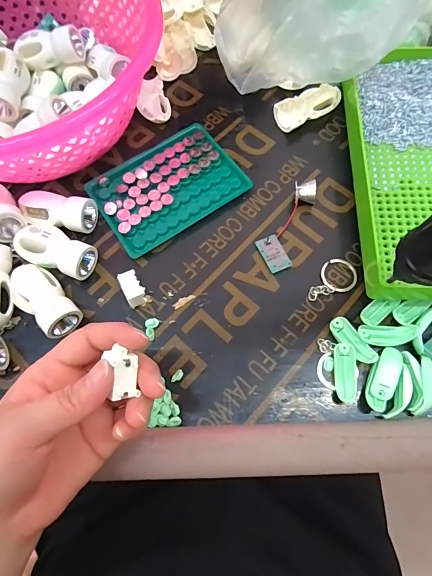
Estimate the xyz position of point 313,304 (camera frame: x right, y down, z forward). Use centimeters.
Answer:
(8.0, 1.4, 29.4)

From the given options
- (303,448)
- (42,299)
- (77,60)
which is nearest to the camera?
(303,448)

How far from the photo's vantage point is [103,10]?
36.2 cm

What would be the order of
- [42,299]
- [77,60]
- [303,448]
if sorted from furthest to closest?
[77,60]
[42,299]
[303,448]

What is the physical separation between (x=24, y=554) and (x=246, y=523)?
7.73 inches

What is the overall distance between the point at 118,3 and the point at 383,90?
0.265 m

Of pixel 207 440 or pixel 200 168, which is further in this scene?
pixel 200 168

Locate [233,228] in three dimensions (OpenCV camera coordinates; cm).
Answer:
(1.6, -5.3, 32.3)

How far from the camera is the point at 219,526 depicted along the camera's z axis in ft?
1.068

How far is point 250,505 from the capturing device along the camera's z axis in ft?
1.108

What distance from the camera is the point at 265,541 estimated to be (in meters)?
0.322

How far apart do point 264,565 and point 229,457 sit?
14.5cm

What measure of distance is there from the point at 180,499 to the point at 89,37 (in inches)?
18.29

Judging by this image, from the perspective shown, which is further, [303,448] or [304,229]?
[304,229]

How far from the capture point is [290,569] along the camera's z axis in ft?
1.016

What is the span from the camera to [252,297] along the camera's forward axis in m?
0.299

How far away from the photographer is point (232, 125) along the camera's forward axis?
0.365 m

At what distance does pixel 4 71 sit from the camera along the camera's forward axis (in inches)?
12.84

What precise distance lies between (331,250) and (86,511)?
34.7 centimetres

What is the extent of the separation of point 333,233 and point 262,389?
5.84 inches

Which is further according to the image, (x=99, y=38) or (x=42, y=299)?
(x=99, y=38)

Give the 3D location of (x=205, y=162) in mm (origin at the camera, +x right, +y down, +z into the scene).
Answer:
(-10, -118, 339)

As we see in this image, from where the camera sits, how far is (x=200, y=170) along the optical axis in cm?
33.7
